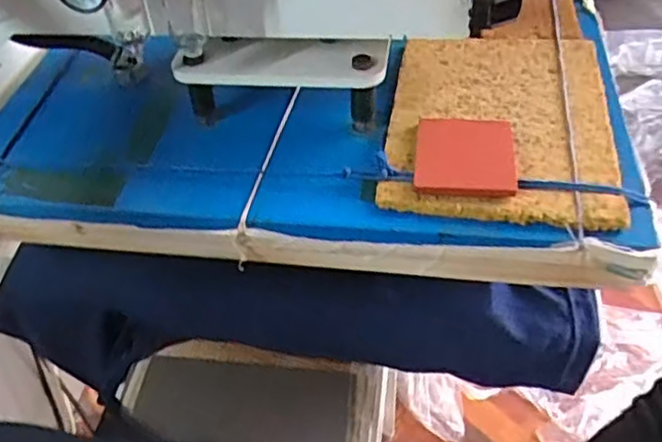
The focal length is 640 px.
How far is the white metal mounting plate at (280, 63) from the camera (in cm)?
54.1
